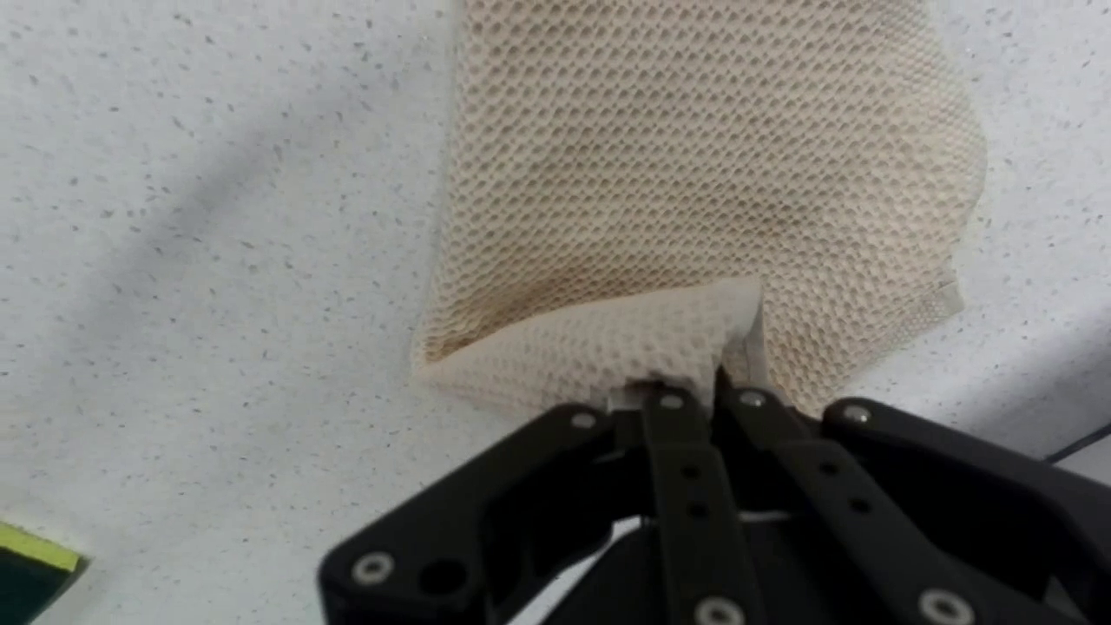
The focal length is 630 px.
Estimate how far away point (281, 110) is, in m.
0.209
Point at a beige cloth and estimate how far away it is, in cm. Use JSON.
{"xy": [700, 141], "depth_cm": 22.3}
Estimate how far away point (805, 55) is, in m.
0.210
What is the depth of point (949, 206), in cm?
22.9
